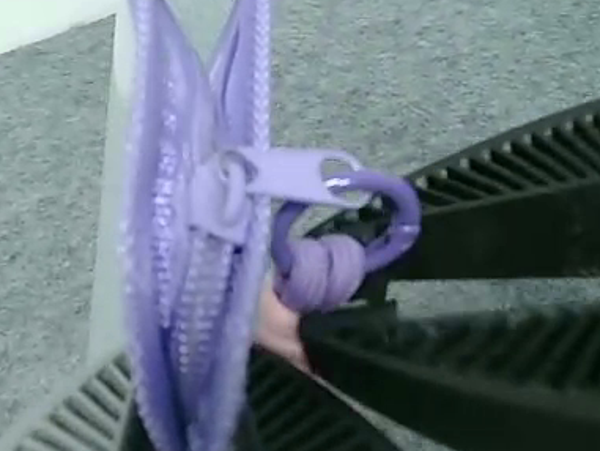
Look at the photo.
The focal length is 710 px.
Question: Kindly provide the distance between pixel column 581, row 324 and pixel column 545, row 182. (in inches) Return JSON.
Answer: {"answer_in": 1.3}

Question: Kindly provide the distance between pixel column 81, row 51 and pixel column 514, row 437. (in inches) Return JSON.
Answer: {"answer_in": 18.5}

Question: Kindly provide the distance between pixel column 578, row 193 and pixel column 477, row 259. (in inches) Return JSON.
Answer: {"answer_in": 0.7}

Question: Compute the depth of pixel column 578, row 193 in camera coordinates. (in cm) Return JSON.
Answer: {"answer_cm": 12.1}

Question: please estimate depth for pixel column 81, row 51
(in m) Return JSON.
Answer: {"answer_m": 0.499}

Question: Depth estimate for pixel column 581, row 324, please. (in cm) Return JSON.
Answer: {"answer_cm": 10.0}

